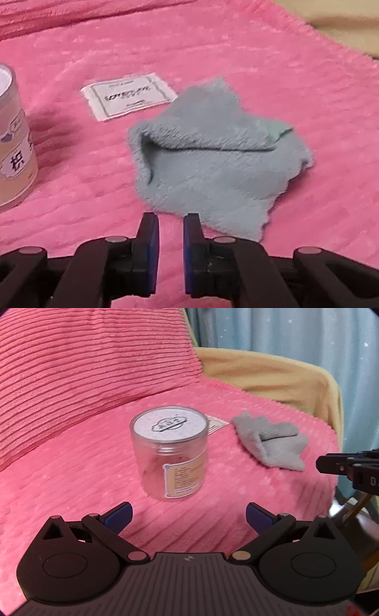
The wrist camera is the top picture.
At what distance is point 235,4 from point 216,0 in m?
0.033

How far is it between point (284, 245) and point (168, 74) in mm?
227

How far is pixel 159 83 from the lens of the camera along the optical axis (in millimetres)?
364

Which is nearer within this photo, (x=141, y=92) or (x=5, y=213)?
(x=5, y=213)

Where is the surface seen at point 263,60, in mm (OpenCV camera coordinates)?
(78, -97, 402)

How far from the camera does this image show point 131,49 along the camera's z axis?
43.8 cm

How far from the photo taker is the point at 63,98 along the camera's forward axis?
345 mm

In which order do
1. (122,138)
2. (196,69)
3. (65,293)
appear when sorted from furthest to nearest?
(196,69), (122,138), (65,293)

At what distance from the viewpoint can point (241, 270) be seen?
8.4 centimetres

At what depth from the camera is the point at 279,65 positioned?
0.395 m

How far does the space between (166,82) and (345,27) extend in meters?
0.279

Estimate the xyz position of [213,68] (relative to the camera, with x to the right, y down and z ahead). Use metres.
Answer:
(0.024, -0.085, 0.389)

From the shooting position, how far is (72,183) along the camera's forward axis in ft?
0.829

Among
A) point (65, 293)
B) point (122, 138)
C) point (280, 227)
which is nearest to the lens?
point (65, 293)

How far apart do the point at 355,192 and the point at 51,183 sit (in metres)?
0.198

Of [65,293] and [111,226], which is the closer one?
[65,293]

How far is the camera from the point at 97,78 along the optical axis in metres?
0.378

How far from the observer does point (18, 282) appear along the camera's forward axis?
0.073 m

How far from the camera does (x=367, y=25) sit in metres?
0.455

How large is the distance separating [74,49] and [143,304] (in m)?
0.351

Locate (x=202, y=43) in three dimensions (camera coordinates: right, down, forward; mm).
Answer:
(15, -128, 449)

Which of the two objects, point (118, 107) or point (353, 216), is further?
point (118, 107)

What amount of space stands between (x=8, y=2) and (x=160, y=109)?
0.994 ft
